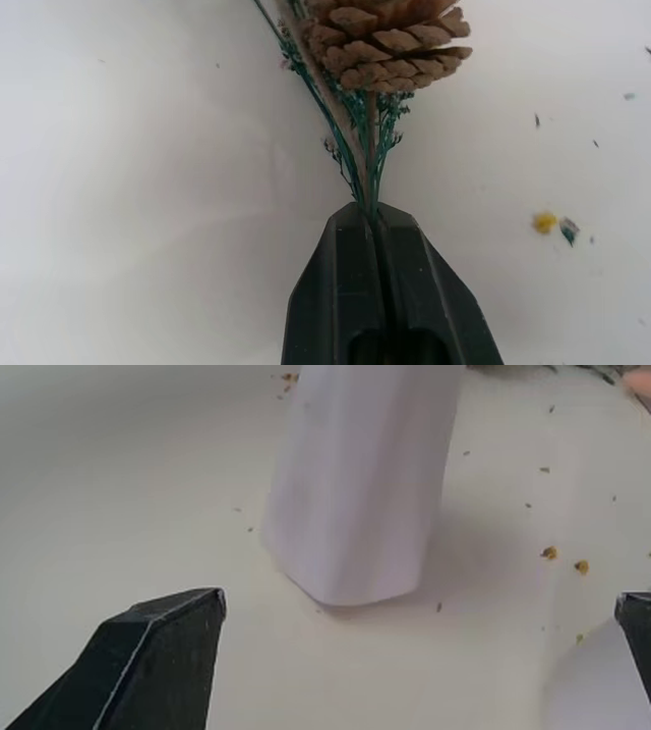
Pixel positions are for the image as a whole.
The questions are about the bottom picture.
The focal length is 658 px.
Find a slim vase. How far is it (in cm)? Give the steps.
Pixel: (364, 415)
Edge pixels: (292, 398), (450, 435)
Apparent span = sqrt((450 - 292)^2 + (435 - 398)^2) = 162 px
Real span: about 5.5 cm
Distance = focal length * real span / apparent span = 658 * 5.5 / 162 = 22.3 cm
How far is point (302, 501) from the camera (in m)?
0.25
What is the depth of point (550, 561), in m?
0.32
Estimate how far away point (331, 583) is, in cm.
26.8
